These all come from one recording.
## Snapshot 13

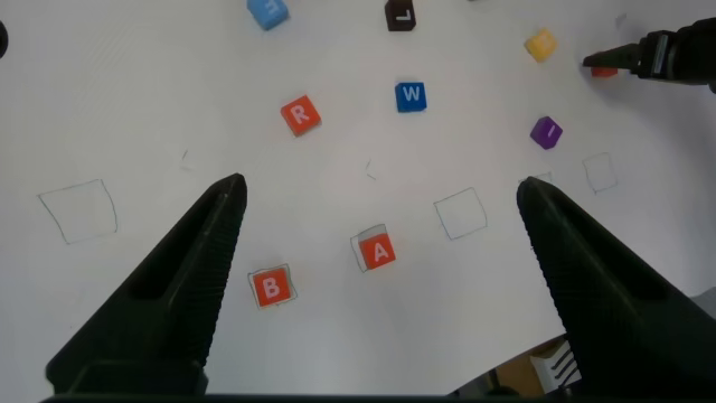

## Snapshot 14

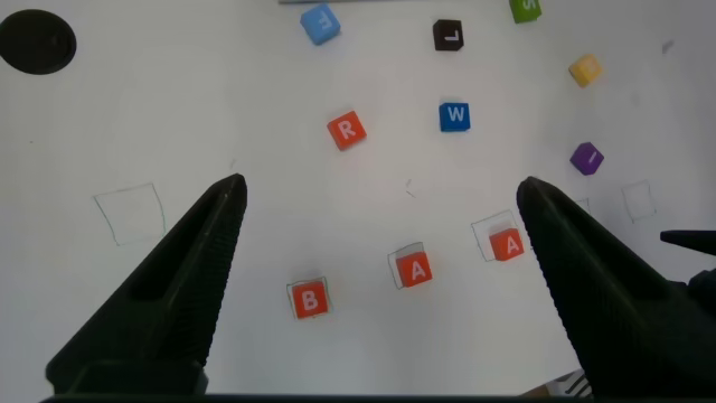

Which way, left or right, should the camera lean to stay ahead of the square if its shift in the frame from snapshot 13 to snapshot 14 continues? left
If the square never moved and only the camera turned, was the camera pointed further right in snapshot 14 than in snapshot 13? yes
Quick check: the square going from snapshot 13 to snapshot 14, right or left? left
